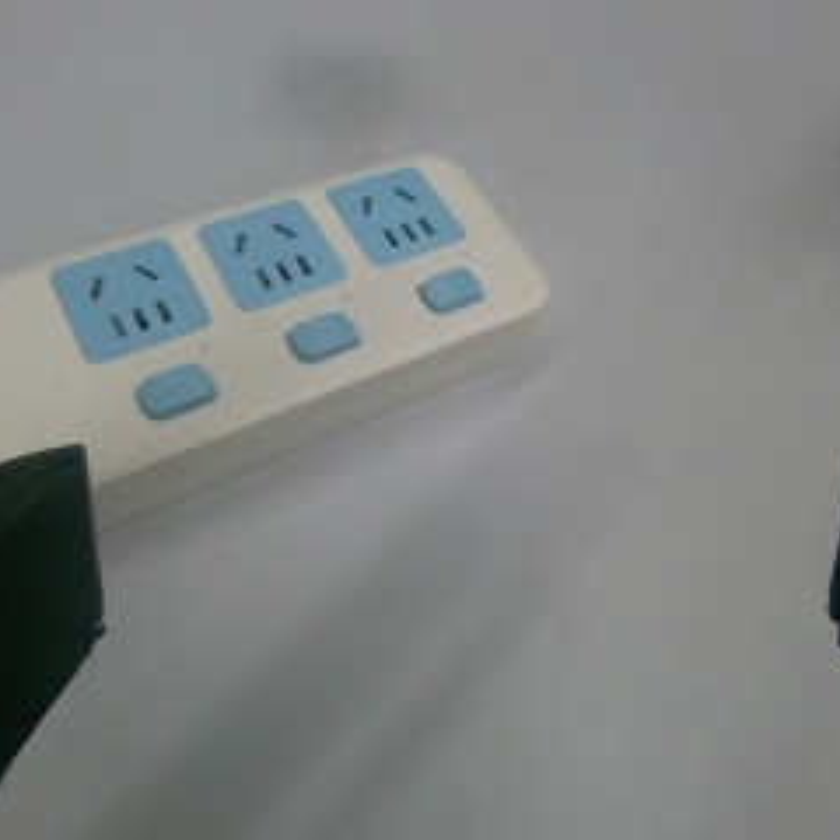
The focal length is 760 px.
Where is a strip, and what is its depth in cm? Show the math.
Location: (250, 316)
Edges: (57, 260), (135, 511)
Span in pixels = √((135 - 57)² + (511 - 260)²) = 263 px
Actual span ≈ 7.2 cm
Depth = focal length · actual span / span in pixels = 760 · 7.2 / 263 = 20.8 cm
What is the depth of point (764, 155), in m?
0.330
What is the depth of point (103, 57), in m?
0.296
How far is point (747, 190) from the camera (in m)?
0.316
